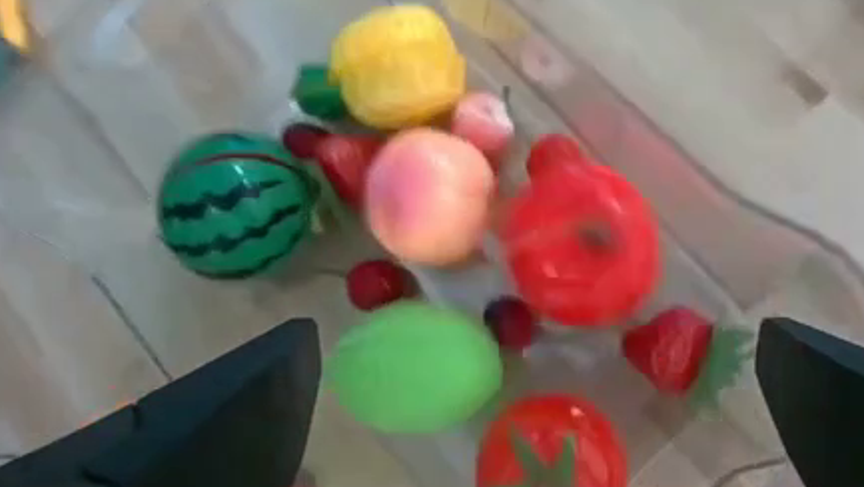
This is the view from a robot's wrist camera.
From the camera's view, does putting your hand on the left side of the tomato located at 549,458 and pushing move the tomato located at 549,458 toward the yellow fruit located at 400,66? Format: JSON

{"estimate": "no"}

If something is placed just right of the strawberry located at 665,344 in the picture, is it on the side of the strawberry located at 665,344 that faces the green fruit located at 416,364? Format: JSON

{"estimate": "no"}

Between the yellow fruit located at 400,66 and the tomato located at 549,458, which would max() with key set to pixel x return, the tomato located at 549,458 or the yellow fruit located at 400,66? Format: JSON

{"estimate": "the tomato"}

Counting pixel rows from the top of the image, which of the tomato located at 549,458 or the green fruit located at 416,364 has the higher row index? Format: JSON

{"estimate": "the tomato"}

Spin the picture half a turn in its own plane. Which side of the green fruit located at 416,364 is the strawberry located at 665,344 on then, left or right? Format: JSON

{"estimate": "left"}

